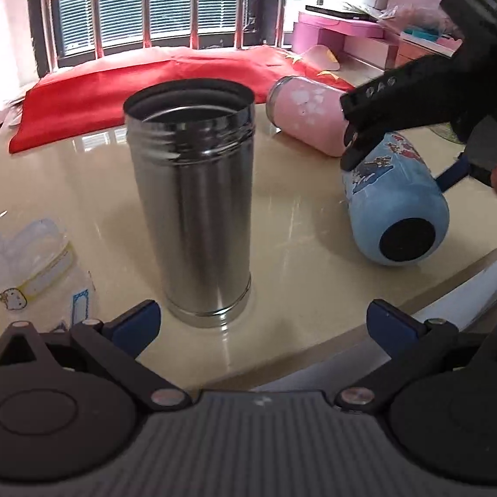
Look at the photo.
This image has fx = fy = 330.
(1) From this photo, how wide is the steel cup at (190, 211)?
Solution: It measures about 5.7 cm.
(2) Which one is deeper in the image, the bench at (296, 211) or the steel cup at (190, 211)?
Solution: The bench is deeper.
(3) Range to the blue cup at (392, 202)?
Solution: It's about 21.6 cm away.
